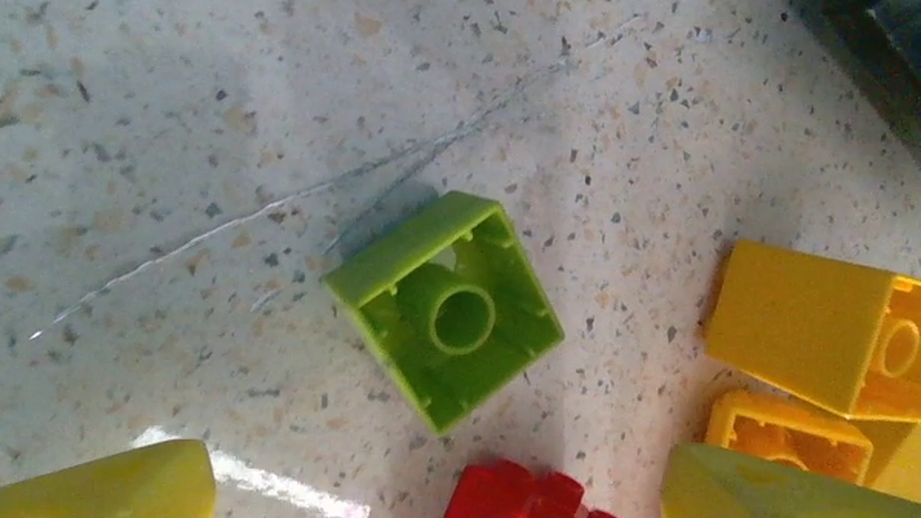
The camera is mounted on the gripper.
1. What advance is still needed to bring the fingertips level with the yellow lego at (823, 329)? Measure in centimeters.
About 4.3 centimetres along the axis.
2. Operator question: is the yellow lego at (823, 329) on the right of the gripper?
yes
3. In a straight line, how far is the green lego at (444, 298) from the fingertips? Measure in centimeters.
About 2.9 centimetres straight-line.
